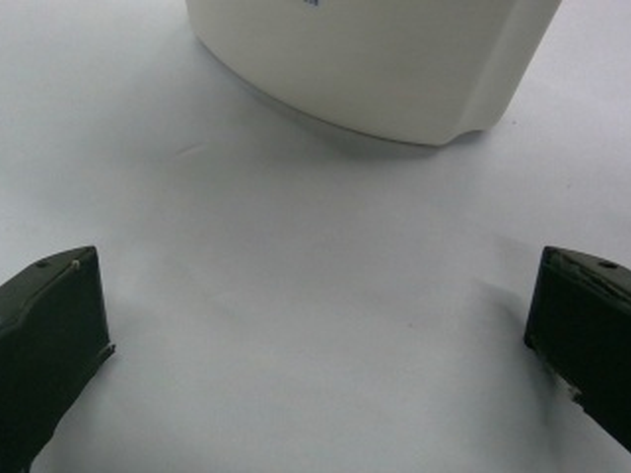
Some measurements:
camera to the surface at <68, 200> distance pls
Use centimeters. 10.7 centimeters
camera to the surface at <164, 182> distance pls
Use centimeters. 11.2 centimeters
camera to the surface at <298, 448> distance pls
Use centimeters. 8.7 centimeters
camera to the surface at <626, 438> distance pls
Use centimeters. 7.1 centimeters
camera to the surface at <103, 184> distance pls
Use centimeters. 11.0 centimeters
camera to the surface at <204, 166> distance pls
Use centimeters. 11.5 centimeters
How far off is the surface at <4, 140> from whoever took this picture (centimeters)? 11.4 centimeters
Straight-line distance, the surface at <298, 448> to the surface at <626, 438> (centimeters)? 5.5 centimeters
